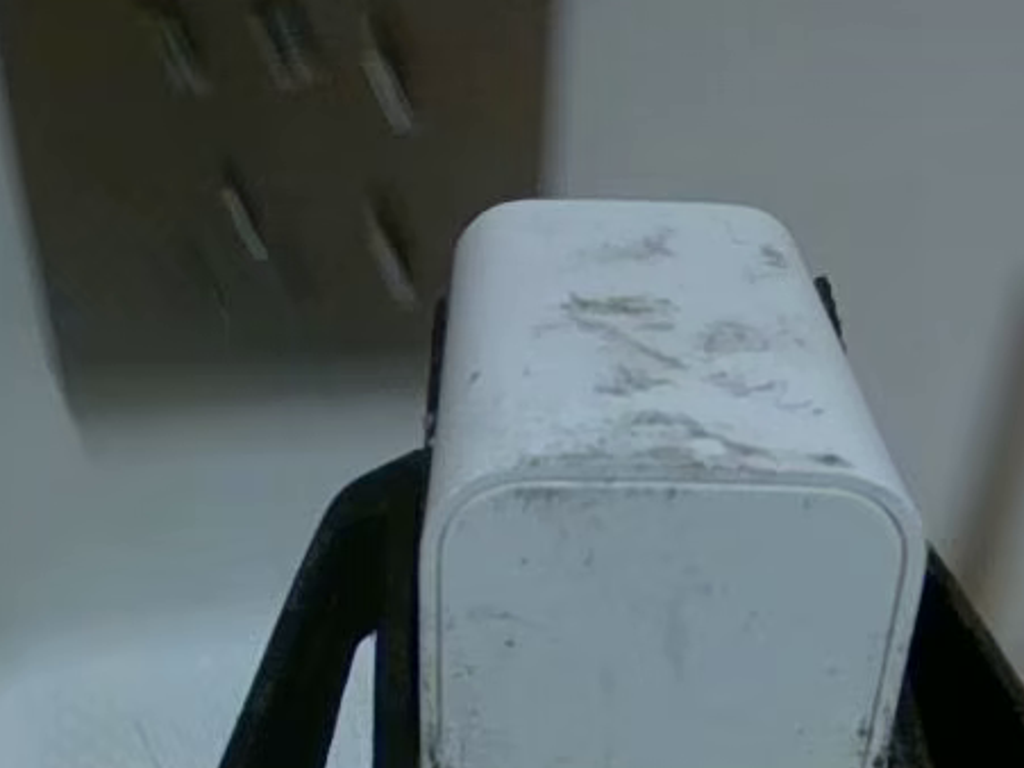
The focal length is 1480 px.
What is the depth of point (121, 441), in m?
0.287
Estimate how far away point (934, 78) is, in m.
0.275
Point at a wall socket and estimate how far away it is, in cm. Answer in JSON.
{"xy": [269, 60], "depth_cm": 23.8}
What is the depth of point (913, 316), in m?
0.308
